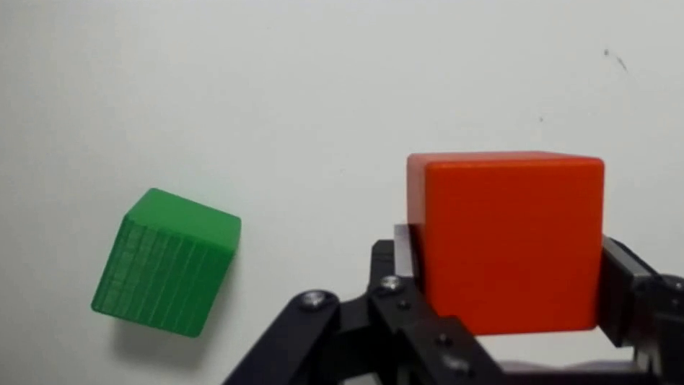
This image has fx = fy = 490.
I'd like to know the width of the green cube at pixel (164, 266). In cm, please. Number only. 4.9
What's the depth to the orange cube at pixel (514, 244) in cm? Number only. 14.1
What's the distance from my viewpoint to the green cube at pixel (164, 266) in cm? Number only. 22.2
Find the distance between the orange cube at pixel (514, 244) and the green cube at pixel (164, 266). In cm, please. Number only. 16.1
